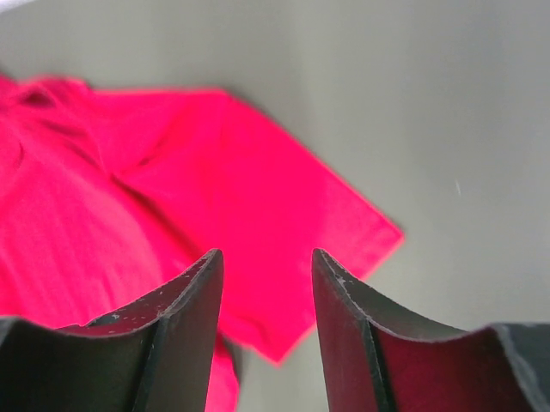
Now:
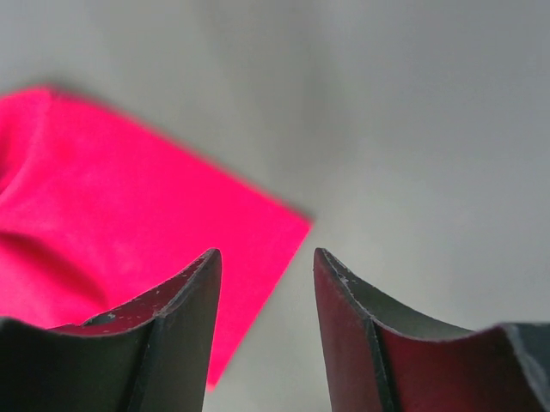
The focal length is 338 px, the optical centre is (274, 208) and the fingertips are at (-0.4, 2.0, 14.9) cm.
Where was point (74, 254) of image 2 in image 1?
[198, 234]
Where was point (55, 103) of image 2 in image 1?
[229, 104]
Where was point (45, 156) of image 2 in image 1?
[207, 147]
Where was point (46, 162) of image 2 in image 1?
[206, 152]
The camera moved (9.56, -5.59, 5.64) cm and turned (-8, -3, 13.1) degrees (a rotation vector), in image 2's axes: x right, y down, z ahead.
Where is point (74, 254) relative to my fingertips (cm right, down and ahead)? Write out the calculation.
In image 1: (198, 234)
Lens distortion: small
Without the rotation = (198, 234) rotated by (8, 3, -13.1) degrees = (219, 201)
Shift in x = 219 - 74 = 145 px
Pixels from centre = 219 - 274 = -55 px
Depth = (focal length * move right - pixels from centre * move ahead) / shift = (338 * 9.56 - (-55) * 5.64) / 145 = (3231.28 - (-310.2)) / 145 = 3541.48 / 145 = 24.4 cm
Right of the camera ~ -14.7 cm
Down from the camera ~ 3.3 cm
Offset = (right, down, depth) - fingertips = (-14.7, 3.3, 24.4) - (-0.4, 2.0, 14.9) = (-14.3, 1.3, 9.5) cm
Between the fingers? no
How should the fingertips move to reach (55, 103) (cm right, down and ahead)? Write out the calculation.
In image 1: (229, 104)
Lens distortion: small
Without the rotation = (229, 104) rotated by (8, 3, -13.1) degrees = (216, 63)
Shift in x = 216 - 55 = 161 px
Pixels from centre = 216 - 274 = -58 px
Depth = (focal length * move right - pixels from centre * move ahead) / shift = (338 * 9.56 - (-58) * 5.64) / 161 = (3231.28 - (-327.12)) / 161 = 3558.4 / 161 = 22.1 cm
Right of the camera ~ -14.6 cm
Down from the camera ~ -7.0 cm
Offset = (right, down, depth) - fingertips = (-14.6, -7.0, 22.1) - (-0.4, 2.0, 14.9) = (-14.2, -9.0, 7.2) cm
Between the fingers? no
